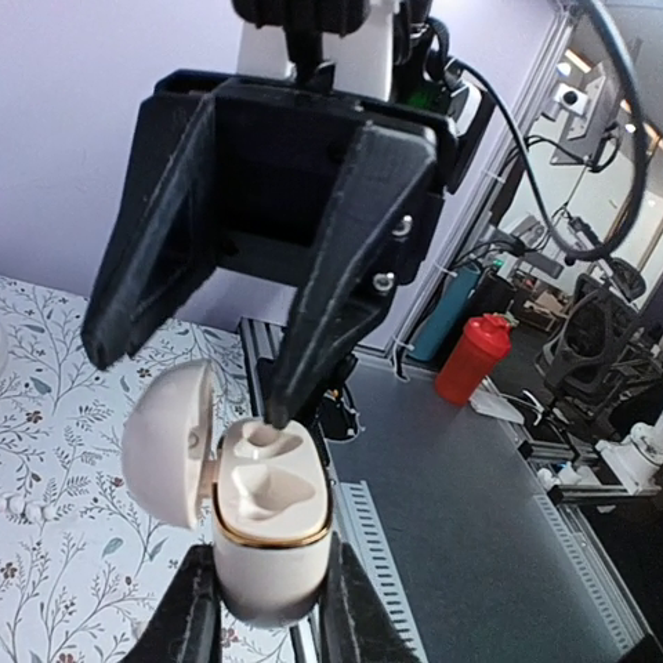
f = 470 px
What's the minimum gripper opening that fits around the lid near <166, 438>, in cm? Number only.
1.5

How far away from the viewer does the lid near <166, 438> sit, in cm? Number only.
7.7

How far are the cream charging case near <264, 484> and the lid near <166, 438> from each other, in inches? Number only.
0.8

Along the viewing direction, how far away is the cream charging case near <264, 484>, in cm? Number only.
8.3

